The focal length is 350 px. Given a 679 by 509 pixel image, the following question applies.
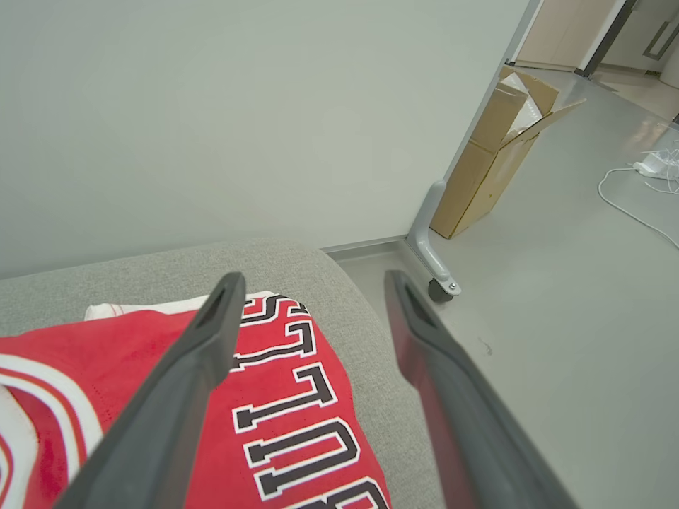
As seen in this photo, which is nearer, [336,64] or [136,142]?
[136,142]

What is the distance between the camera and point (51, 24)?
331 mm

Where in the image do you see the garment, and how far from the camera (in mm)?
(273,404), 197 mm

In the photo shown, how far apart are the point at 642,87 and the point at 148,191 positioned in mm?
4409

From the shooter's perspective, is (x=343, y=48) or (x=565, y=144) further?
(x=565, y=144)

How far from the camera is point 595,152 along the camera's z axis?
74.33 inches

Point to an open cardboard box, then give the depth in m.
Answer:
[498,148], 0.887 m

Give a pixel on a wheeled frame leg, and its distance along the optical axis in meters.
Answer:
(431, 261), 0.903 meters

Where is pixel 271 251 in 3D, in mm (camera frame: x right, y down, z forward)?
(-72, -3, 367)

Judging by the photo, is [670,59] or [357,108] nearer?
[357,108]

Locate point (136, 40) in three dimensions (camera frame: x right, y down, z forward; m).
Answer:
(-0.237, -0.253, 0.380)

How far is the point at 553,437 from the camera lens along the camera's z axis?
0.714m

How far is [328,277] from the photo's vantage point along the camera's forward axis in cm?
36.3

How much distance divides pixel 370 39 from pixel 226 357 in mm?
553

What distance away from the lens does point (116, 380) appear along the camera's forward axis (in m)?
0.173

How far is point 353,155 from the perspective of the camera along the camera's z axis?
0.656 metres

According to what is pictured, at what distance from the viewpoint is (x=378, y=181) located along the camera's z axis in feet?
2.422

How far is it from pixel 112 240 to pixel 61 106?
22.7cm

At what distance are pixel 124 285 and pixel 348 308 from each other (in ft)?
0.666

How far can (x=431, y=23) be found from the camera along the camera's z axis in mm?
540
